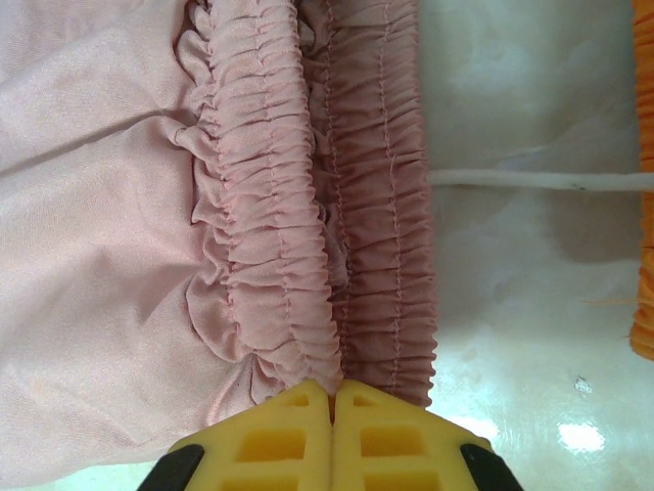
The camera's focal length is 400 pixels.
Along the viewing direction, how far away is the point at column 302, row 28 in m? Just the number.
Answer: 0.113
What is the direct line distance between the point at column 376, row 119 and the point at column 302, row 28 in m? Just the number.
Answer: 0.034
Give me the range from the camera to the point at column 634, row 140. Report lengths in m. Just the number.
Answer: 0.112
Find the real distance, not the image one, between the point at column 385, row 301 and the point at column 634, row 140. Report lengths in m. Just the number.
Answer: 0.084
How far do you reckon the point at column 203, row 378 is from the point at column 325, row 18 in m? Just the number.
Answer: 0.111
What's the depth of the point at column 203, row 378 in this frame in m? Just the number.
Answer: 0.119
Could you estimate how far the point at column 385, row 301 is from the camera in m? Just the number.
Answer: 0.108
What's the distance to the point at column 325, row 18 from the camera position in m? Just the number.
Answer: 0.116
